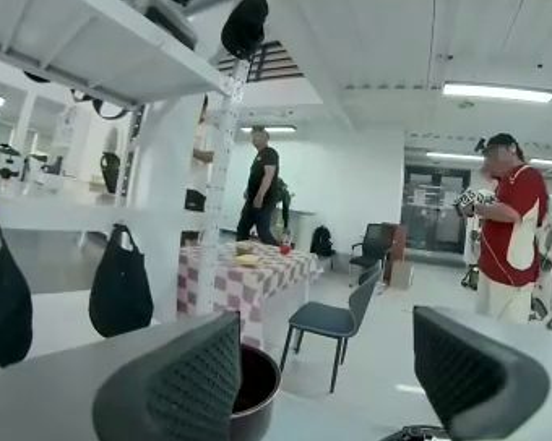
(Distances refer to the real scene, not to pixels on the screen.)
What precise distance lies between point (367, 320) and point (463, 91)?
2.65m

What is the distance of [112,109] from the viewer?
1.00 meters

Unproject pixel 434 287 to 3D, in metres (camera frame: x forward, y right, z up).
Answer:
(3.533, 2.586, -1.207)

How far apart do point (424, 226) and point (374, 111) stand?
2.63 m

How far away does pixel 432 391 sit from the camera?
6.4 cm

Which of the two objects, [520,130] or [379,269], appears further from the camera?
[520,130]

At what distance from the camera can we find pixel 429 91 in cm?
263.0

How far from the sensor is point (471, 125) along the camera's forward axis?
10.379ft

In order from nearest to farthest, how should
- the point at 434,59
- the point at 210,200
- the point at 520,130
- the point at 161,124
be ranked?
the point at 210,200
the point at 161,124
the point at 434,59
the point at 520,130

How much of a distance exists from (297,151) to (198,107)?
3712mm

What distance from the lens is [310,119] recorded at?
453.6cm

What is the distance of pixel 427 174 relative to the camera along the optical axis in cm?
446.2

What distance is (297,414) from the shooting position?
18.26 inches

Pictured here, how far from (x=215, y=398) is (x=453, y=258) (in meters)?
5.79

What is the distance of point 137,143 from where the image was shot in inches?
41.13

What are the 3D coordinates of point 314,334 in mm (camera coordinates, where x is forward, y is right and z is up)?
(2128, 315, -1042)

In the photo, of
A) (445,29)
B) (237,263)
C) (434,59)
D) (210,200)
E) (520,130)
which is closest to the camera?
(210,200)

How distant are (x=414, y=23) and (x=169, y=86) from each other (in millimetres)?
2265

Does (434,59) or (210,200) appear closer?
(210,200)

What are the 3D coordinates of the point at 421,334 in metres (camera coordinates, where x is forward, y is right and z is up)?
(0.076, 0.051, -0.043)

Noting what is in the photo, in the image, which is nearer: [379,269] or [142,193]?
[142,193]

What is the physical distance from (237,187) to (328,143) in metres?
2.01

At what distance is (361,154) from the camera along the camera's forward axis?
166.06 inches
